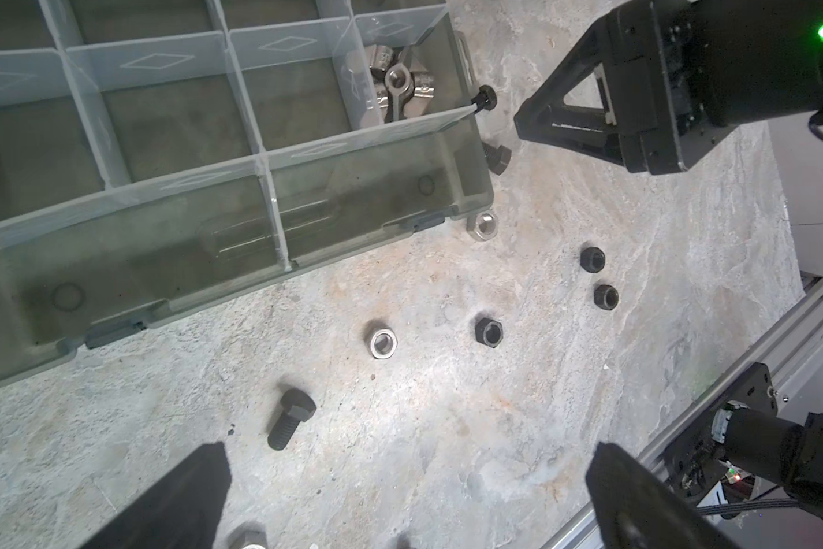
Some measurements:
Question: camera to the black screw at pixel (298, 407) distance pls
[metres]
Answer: about 0.253 m

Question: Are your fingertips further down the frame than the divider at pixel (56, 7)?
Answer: yes

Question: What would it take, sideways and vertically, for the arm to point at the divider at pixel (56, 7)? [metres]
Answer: 0.172 m left / 0.098 m up

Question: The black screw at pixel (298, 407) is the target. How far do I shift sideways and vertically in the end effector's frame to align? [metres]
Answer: 0.070 m left / 0.117 m down

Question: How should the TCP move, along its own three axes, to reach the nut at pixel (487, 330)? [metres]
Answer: 0.069 m right / 0.126 m down / 0.202 m forward

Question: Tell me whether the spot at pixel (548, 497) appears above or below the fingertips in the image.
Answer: below

